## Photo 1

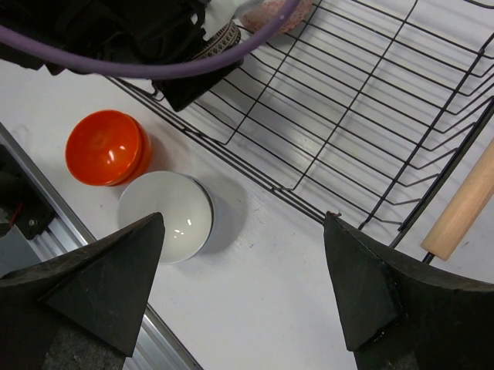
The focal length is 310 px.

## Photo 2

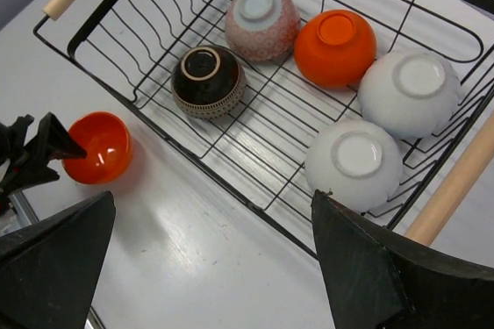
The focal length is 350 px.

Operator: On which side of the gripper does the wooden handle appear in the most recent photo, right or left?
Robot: right
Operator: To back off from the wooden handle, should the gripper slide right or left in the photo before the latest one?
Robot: left
